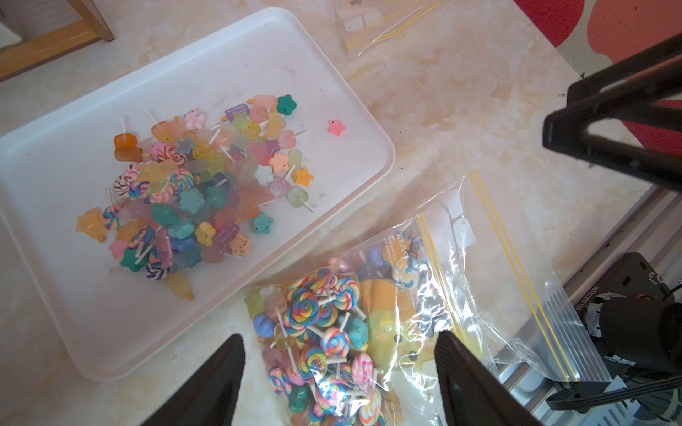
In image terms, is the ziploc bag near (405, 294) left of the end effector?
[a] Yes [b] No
b
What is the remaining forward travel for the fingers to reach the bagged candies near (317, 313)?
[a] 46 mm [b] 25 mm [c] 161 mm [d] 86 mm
d
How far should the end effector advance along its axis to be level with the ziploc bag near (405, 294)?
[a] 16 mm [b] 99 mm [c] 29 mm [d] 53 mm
b
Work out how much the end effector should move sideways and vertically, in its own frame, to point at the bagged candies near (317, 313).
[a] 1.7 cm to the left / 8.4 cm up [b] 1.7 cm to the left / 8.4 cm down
b
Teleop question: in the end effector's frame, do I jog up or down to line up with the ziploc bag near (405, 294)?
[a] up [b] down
b
